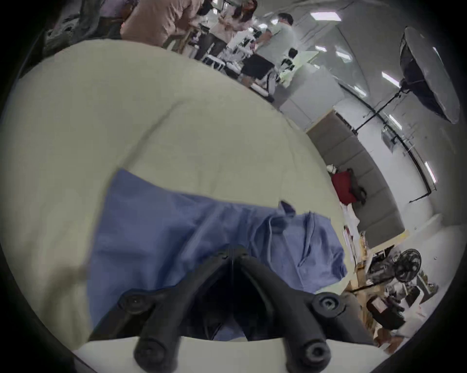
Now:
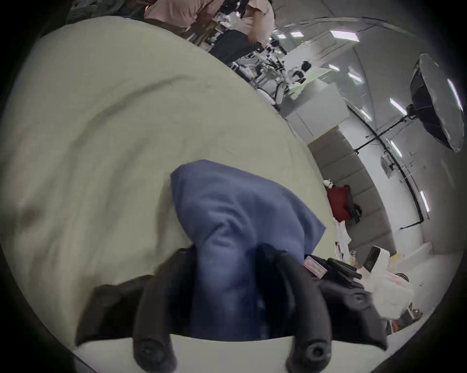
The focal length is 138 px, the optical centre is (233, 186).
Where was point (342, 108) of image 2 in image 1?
[335, 89]
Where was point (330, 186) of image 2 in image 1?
[333, 172]
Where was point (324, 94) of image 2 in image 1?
[315, 78]
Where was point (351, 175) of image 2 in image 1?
[353, 157]
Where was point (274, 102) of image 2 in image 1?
[267, 93]
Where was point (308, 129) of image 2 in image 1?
[305, 114]
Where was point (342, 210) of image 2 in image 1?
[347, 194]
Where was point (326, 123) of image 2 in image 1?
[322, 108]
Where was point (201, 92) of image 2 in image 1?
[204, 116]
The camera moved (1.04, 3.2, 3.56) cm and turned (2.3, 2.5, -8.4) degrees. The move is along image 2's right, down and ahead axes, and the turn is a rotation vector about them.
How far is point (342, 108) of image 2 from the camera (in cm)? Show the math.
Same point in image 1: (335, 89)
Lens distortion: too large to triangulate
Depth ~ 220.8 cm
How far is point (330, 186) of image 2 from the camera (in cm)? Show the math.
Same point in image 1: (333, 172)
Lens distortion: too large to triangulate
Depth ~ 79.3 cm
